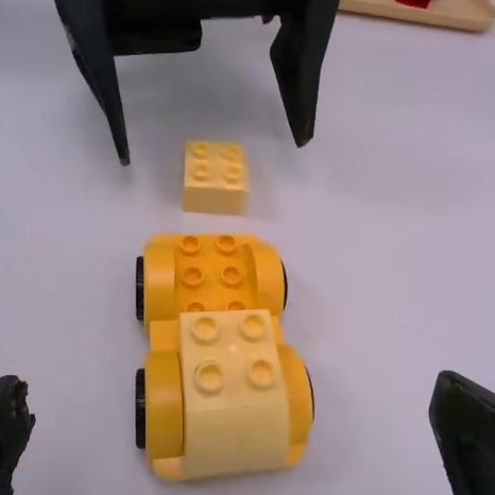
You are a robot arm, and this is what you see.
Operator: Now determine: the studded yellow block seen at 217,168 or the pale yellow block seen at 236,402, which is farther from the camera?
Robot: the studded yellow block
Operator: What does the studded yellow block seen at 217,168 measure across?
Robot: 3.3 cm
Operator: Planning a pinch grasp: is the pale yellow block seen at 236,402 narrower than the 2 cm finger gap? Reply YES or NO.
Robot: NO
